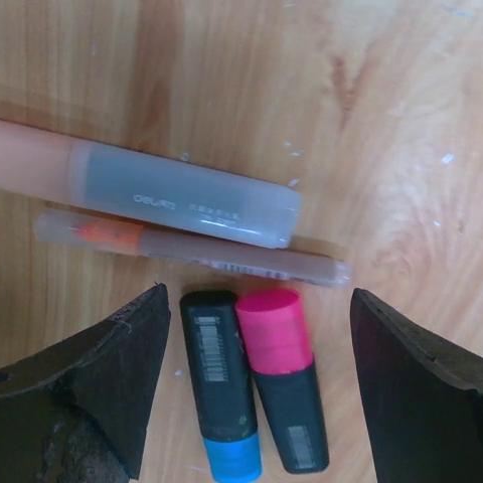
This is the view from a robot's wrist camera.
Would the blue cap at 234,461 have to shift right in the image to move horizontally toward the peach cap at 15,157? No.
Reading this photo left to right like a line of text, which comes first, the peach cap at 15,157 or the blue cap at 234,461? The peach cap.
